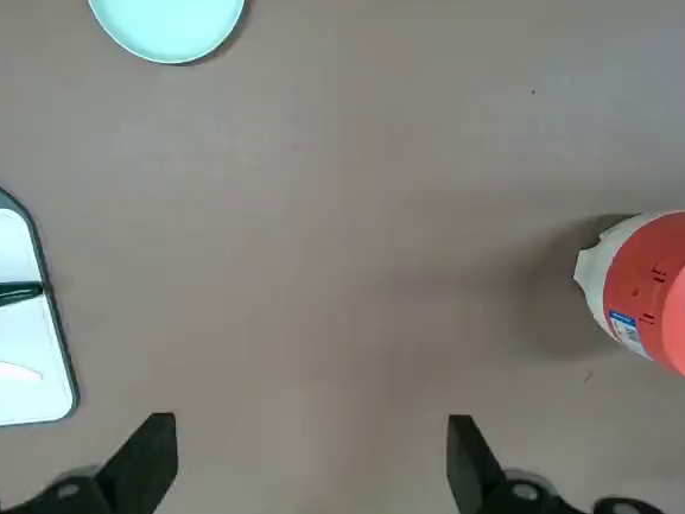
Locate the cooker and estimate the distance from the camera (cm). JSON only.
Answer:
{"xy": [660, 293], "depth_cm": 45.1}

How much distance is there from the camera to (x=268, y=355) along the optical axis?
64.1 cm

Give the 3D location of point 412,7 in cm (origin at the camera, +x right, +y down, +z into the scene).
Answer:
(8.3, -29.7, 55.5)

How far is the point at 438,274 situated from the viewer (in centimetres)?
62.0

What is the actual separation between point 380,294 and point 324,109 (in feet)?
0.820

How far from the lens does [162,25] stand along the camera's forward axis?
21.70 inches

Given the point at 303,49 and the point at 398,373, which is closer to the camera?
the point at 303,49

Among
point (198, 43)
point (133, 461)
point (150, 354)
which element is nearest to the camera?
point (133, 461)

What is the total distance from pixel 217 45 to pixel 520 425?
657mm

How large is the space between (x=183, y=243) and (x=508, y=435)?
0.538 m

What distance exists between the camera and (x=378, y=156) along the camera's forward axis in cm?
58.9

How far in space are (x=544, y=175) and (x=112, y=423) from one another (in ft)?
2.277

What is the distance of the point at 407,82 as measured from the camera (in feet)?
1.876

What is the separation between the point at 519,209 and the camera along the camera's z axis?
0.603 m

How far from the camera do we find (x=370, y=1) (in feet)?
1.816

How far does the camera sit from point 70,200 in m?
0.596

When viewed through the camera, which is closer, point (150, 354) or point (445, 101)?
point (445, 101)

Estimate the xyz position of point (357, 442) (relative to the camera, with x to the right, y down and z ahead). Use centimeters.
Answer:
(2.3, 27.3, 66.9)
